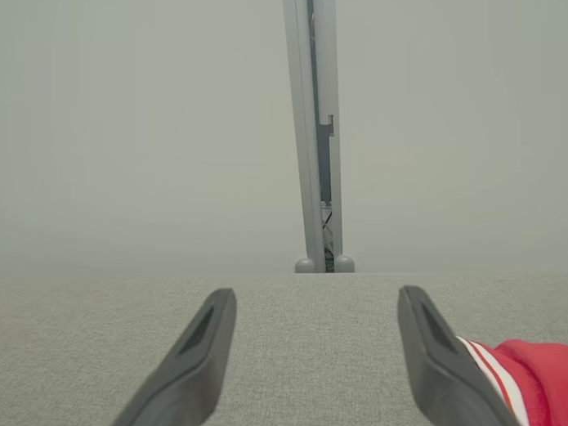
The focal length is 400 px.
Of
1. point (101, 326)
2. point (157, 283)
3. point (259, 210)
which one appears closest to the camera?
point (101, 326)

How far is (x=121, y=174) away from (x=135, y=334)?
1.502 ft

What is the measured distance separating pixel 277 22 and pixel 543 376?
2.026ft

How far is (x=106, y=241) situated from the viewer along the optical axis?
2.662ft

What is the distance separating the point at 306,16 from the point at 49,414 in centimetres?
62.4

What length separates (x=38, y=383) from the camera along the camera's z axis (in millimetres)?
325

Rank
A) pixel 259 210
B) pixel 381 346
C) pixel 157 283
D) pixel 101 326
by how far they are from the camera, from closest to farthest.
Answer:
1. pixel 381 346
2. pixel 101 326
3. pixel 157 283
4. pixel 259 210

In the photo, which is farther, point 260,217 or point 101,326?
point 260,217

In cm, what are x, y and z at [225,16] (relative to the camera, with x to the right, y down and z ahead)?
(-9.0, -30.3, 67.0)

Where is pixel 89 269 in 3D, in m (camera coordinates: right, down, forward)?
(-0.401, 0.118, 0.837)

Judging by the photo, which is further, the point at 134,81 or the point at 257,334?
the point at 134,81

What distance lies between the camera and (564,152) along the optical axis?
0.65m

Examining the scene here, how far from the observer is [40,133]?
760mm

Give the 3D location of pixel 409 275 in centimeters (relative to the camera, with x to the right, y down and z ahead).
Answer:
(14.6, 7.4, 45.7)

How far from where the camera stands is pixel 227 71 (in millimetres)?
694

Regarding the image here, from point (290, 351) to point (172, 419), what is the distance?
10.75 inches

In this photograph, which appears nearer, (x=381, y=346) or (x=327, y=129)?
(x=381, y=346)

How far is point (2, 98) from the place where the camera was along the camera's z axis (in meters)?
0.75

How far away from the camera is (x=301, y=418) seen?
0.26 meters

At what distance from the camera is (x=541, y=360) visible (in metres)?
0.23

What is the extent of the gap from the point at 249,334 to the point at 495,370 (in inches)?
8.28

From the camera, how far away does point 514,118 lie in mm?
649

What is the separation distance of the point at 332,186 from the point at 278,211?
11.1cm
